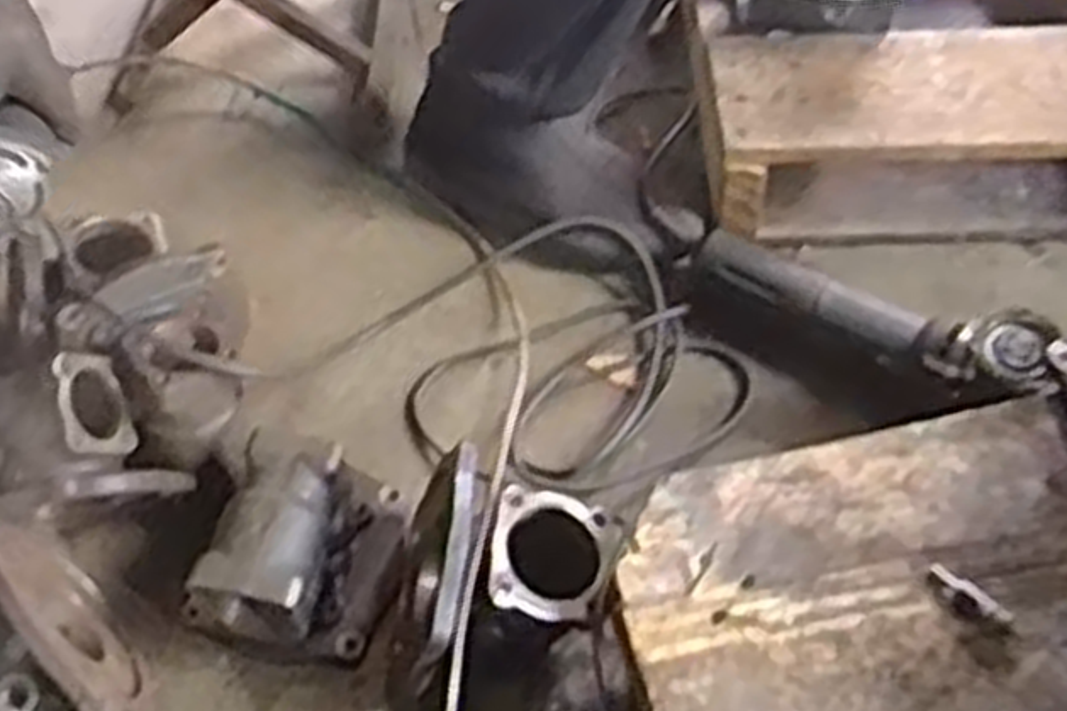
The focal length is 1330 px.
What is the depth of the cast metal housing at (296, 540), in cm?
90.4
